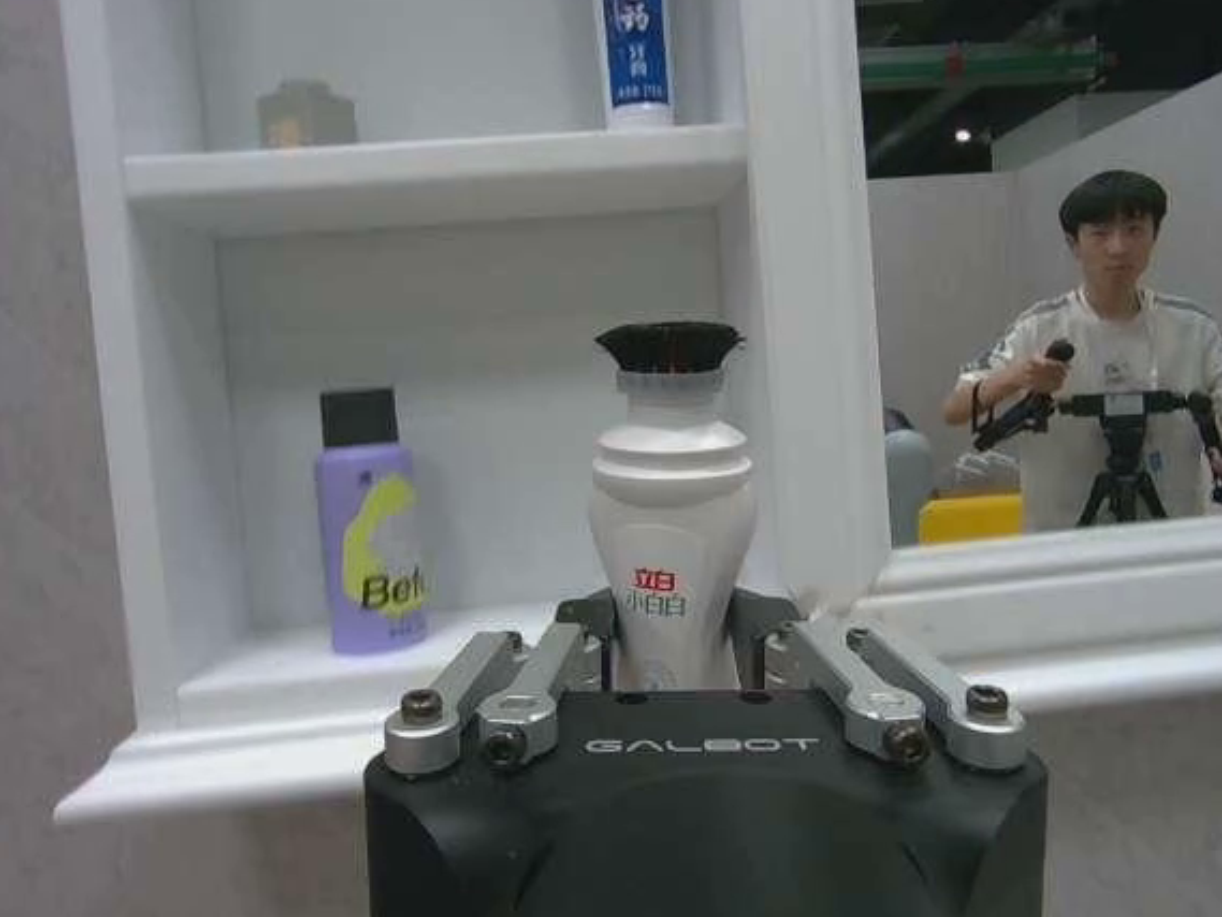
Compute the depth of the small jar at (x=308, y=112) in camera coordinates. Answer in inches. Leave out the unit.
15.1
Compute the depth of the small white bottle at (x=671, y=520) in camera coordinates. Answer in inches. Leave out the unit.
8.1
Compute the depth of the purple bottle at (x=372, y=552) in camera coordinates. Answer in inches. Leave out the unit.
14.9
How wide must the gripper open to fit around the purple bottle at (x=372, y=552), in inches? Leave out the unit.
1.6
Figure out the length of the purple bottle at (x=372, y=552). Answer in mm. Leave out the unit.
117
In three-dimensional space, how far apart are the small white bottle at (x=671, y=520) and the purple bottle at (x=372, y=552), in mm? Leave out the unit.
216
